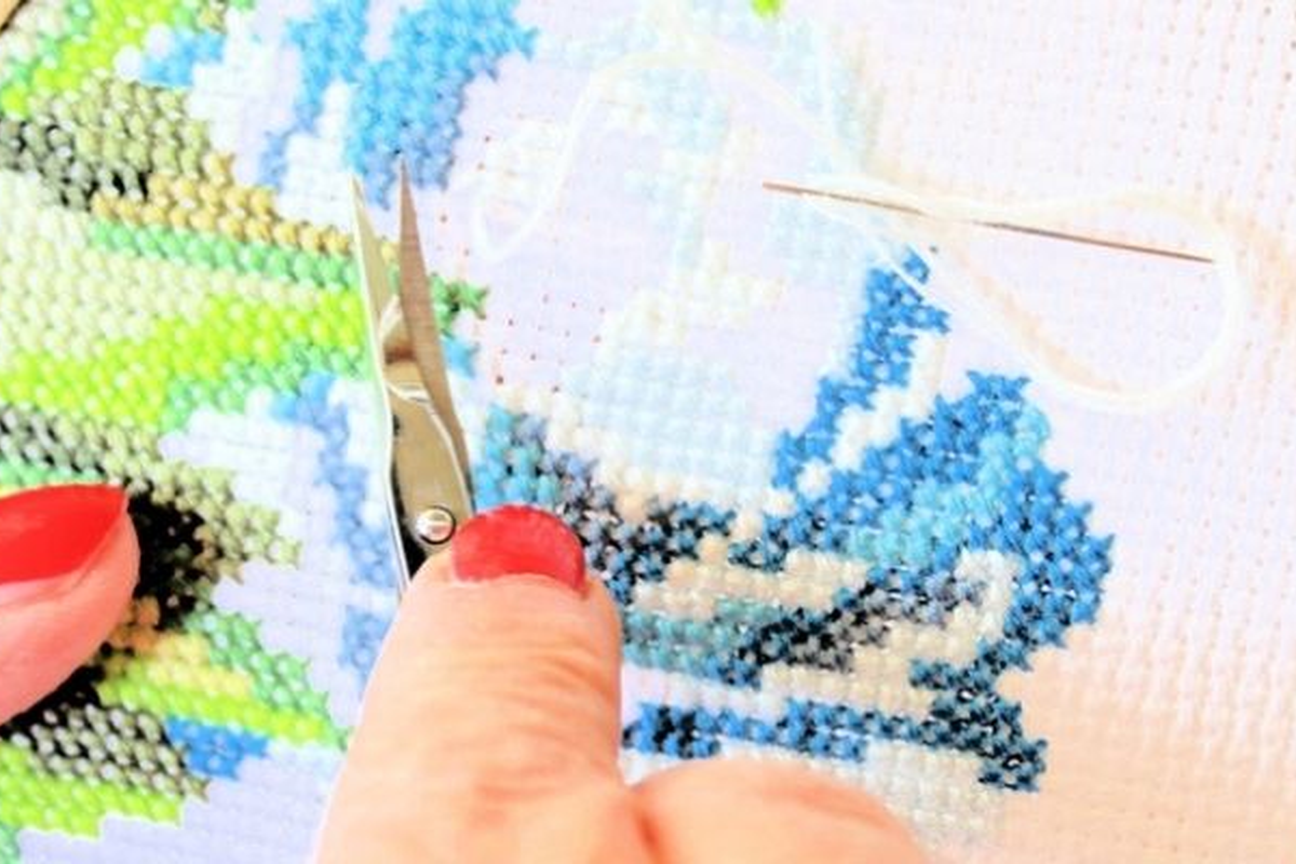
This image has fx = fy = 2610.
- the embroidery scissors near [413, 389] distance from lens: 22.1 centimeters
